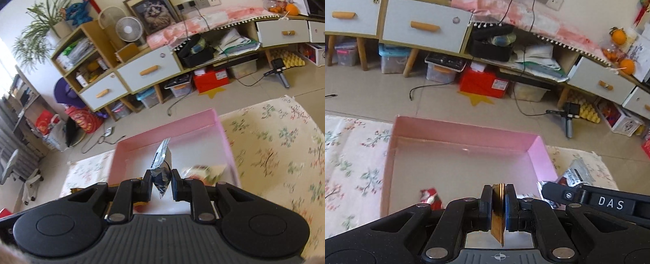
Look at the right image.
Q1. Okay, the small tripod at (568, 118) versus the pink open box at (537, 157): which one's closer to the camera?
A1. the pink open box

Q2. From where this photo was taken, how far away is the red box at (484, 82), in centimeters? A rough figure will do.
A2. 104 centimetres

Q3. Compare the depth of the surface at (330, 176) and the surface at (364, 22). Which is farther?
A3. the surface at (364, 22)

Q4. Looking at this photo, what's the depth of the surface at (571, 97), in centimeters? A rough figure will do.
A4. 132 centimetres

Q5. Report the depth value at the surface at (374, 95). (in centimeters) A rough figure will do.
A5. 85 centimetres

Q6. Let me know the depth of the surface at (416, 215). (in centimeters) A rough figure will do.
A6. 8 centimetres

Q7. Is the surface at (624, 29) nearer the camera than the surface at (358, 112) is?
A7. no

